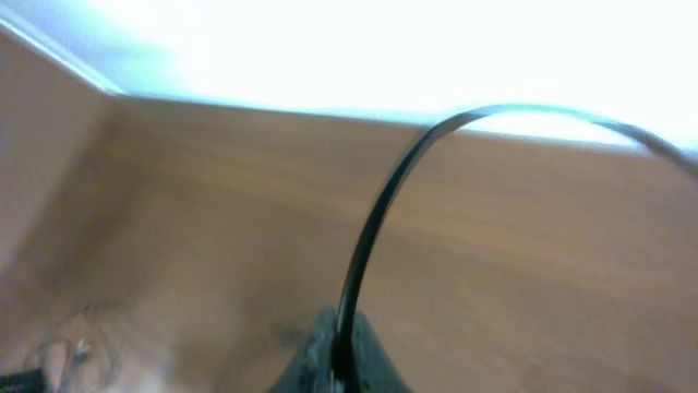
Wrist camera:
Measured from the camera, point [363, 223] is 44.0cm away.
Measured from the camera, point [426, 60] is 36.2cm away.
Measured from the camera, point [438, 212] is 40.5cm away.
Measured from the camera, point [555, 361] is 30.3cm away.
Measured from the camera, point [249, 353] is 42.9cm away.
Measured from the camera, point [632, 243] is 31.6cm away.
